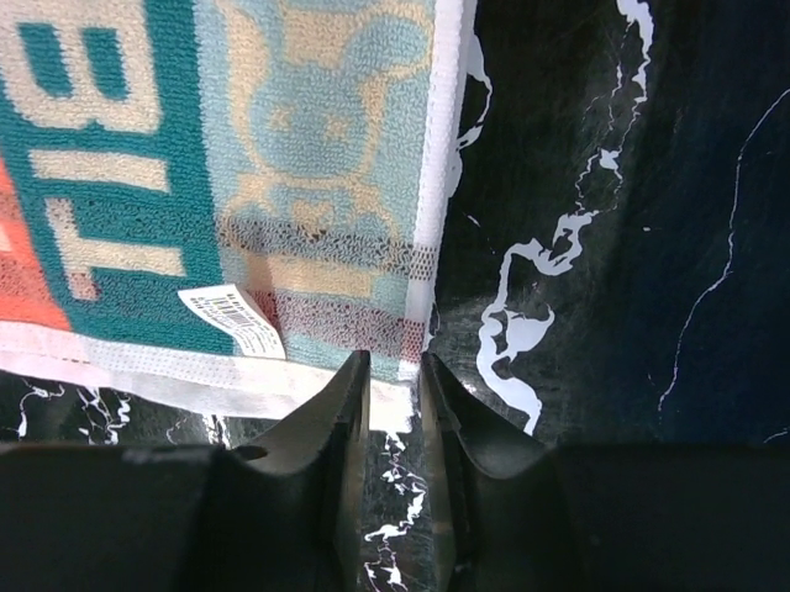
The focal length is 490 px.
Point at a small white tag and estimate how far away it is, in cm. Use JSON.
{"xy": [226, 307], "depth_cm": 15.7}
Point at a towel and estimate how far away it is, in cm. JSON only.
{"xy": [240, 154], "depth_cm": 13.1}
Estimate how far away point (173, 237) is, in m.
0.148
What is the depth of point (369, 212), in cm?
13.5
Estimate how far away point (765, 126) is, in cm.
12.0
